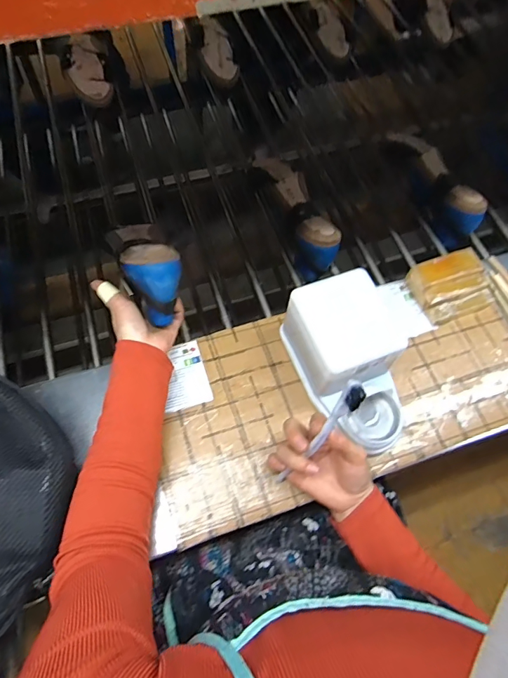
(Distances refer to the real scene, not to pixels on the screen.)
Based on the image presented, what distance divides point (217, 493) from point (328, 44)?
0.95 m

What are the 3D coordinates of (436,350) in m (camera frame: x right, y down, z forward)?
(0.245, 0.016, 0.554)

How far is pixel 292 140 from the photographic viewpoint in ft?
3.73

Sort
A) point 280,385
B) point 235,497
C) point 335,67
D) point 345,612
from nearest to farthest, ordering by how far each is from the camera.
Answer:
point 345,612 → point 235,497 → point 280,385 → point 335,67

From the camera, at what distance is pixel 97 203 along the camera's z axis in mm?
1098

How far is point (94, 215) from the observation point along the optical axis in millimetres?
1084

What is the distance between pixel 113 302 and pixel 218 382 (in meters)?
0.16

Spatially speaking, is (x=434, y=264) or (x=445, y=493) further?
(x=445, y=493)

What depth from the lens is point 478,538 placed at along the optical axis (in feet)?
4.07

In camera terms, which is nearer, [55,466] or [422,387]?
[55,466]

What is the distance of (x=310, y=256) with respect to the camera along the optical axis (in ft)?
2.11

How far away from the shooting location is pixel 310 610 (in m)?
0.26

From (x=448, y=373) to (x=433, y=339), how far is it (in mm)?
51

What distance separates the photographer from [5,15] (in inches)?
8.54

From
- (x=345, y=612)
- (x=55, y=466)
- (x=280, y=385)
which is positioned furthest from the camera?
(x=280, y=385)

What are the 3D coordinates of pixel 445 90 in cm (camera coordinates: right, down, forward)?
(44.4, -57.7, 96.1)

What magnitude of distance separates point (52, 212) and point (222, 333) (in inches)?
31.26

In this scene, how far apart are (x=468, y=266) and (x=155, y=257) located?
0.42 meters

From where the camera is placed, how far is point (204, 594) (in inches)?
18.66

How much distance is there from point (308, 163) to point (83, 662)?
115.7 centimetres

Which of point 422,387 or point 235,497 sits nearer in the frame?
point 235,497

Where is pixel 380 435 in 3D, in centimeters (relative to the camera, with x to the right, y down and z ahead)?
(14.6, 11.1, 47.8)

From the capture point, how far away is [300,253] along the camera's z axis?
660 millimetres
